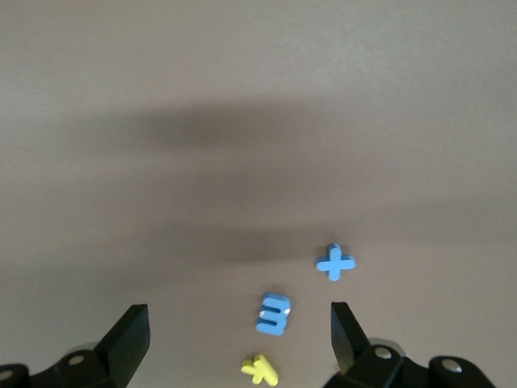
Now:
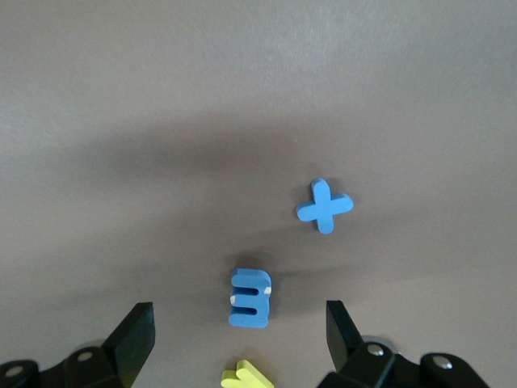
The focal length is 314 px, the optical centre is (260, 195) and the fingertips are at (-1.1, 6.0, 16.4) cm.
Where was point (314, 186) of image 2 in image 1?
[331, 249]
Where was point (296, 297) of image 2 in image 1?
[306, 318]
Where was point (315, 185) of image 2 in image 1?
[332, 249]
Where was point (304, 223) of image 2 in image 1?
[320, 272]
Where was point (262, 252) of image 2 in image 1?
[288, 285]
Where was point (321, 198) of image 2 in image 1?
[334, 257]
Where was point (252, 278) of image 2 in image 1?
[278, 301]
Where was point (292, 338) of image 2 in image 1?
[299, 345]
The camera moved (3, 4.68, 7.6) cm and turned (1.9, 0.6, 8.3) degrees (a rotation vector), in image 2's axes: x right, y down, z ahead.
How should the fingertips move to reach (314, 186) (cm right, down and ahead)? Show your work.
Same point in image 1: (331, 249)
Lens distortion: small
Without the rotation = (331, 249) rotated by (-1.9, -0.6, -8.3) degrees = (336, 249)
Shift in y = 249 − 186 = 63 px
Pixels from centre = 249 − 195 = 54 px
Depth = (focal length × move down − pixels from centre × move ahead) ÷ shift = (314 × 4.68 − 54 × 7.6) ÷ 63 = (1469.52 − 410.4) ÷ 63 = 1059.12 ÷ 63 = 16.8 cm
Right of the camera = (x − centre x) × depth ÷ focal length = (314 − 260) × 16.8 ÷ 314 = 2.9 cm
Down from the camera = (y − centre y) × depth ÷ focal length = (186 − 195) × 16.8 ÷ 314 = -0.5 cm
Offset = (right, down, depth) − fingertips = (2.9, -0.5, 16.8) − (-1.1, 6.0, 16.4) = (4.0, -6.5, 0.4) cm
Would the fingertips close on that exact spot? no
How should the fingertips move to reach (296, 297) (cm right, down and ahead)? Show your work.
Same point in image 1: (306, 318)
Lens distortion: small
Without the rotation = (306, 318) rotated by (-1.9, -0.6, -8.3) degrees = (321, 322)
Shift in x = 321 − 296 = 25 px
Pixels from centre = 321 − 260 = 61 px
Depth = (focal length × move right − pixels from centre × move ahead) ÷ shift = (314 × 3 − 61 × 7.6) ÷ 25 = (942 − 463.6) ÷ 25 = 478.4 ÷ 25 = 19.1 cm
Right of the camera = (x − centre x) × depth ÷ focal length = (296 − 260) × 19.1 ÷ 314 = 2.2 cm
Down from the camera = (y − centre y) × depth ÷ focal length = (297 − 195) × 19.1 ÷ 314 = 6.2 cm
Offset = (right, down, depth) − fingertips = (2.2, 6.2, 19.1) − (-1.1, 6.0, 16.4) = (3.3, 0.2, 2.7) cm
Would the fingertips close on that exact spot? no
